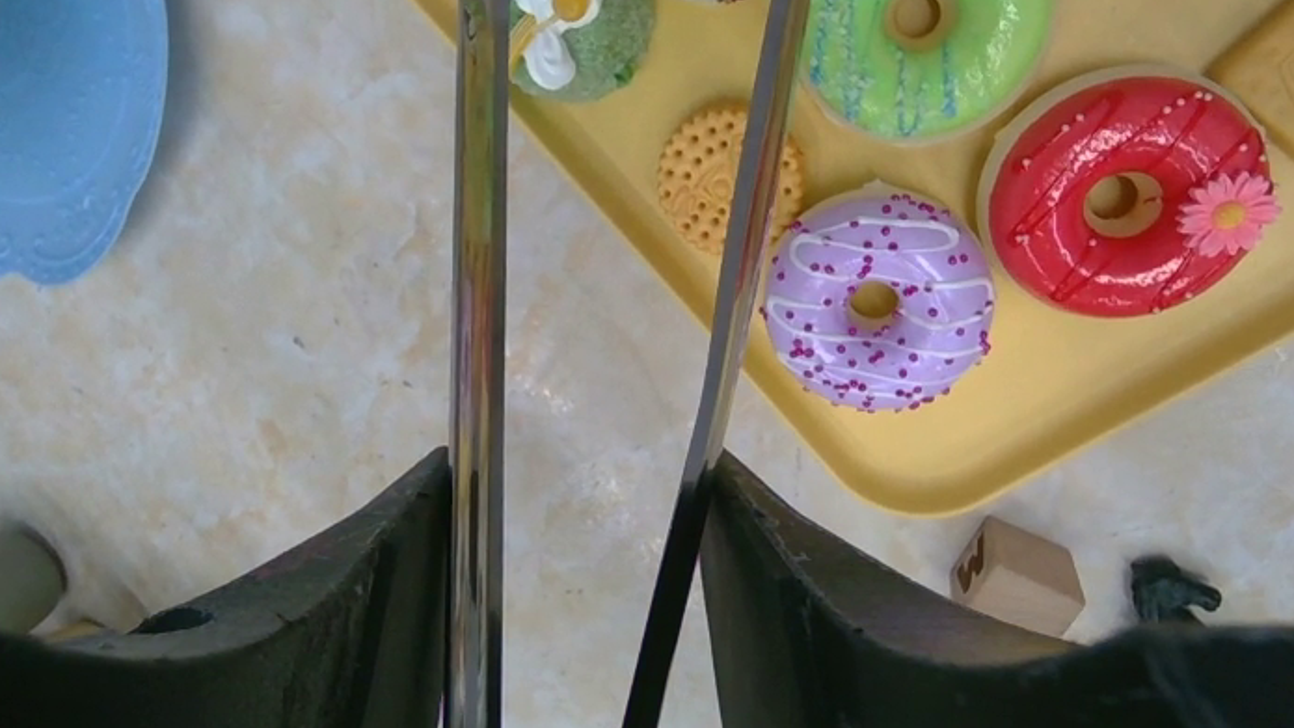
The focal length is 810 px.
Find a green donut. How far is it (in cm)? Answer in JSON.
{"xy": [916, 79], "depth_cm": 21.2}
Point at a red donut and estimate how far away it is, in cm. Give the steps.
Pixel: (1136, 125)
Endpoints: (1102, 71), (1146, 314)
Span in the image = sqrt((1146 - 1102)^2 + (314 - 71)^2) = 247 px
Actual span: about 6.6 cm
Depth = focal length * actual span / span in the image = 810 * 6.6 / 247 = 21.6 cm
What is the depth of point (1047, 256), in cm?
21.6
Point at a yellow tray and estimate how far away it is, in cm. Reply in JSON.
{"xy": [1080, 373], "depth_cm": 25.3}
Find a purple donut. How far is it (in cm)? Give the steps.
Pixel: (877, 237)
Endpoints: (798, 220), (956, 378)
Span in the image = sqrt((956 - 798)^2 + (378 - 220)^2) = 223 px
Actual span: about 6.6 cm
Depth = focal length * actual span / span in the image = 810 * 6.6 / 223 = 24.0 cm
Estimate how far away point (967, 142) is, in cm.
24.1
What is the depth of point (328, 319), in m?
0.351
